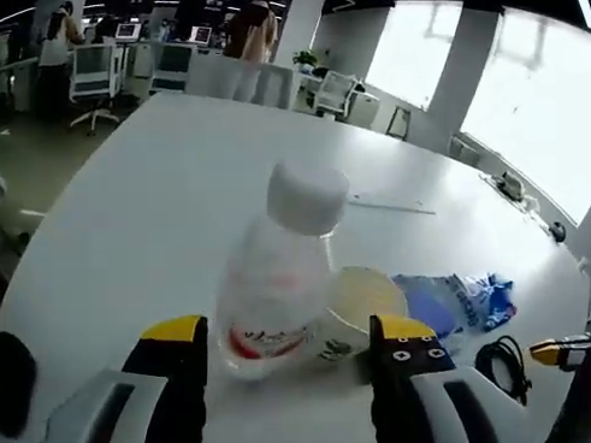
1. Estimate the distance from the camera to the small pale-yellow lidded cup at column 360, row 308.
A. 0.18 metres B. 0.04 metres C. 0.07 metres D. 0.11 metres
A
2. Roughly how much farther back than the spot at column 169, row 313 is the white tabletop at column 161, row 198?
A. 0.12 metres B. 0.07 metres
A
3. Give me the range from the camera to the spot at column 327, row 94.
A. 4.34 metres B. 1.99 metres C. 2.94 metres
C
